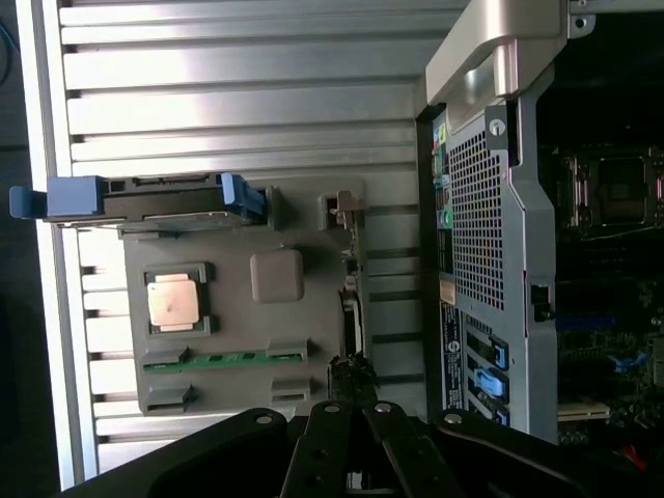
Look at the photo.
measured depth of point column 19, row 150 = 117.1 centimetres
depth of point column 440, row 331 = 36.8 centimetres
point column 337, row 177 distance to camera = 37.2 centimetres
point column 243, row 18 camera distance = 36.6 centimetres
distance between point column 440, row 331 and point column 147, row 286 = 26.2 centimetres
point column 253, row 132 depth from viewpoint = 37.1 centimetres
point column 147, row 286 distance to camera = 35.6 centimetres
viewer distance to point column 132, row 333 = 37.0 centimetres
